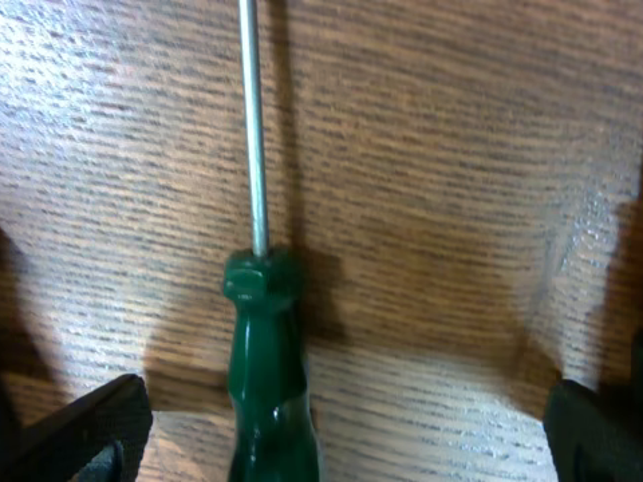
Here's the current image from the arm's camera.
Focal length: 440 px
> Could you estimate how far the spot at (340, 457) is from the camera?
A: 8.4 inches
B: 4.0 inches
B
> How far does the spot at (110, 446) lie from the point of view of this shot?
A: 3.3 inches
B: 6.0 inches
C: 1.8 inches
A
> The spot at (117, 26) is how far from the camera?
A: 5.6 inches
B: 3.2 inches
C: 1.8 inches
B
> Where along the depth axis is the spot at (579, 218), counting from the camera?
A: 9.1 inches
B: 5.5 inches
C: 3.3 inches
C
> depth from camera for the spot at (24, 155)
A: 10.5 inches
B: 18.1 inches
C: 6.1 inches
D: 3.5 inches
D
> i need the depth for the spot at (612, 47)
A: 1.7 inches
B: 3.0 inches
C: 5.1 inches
B
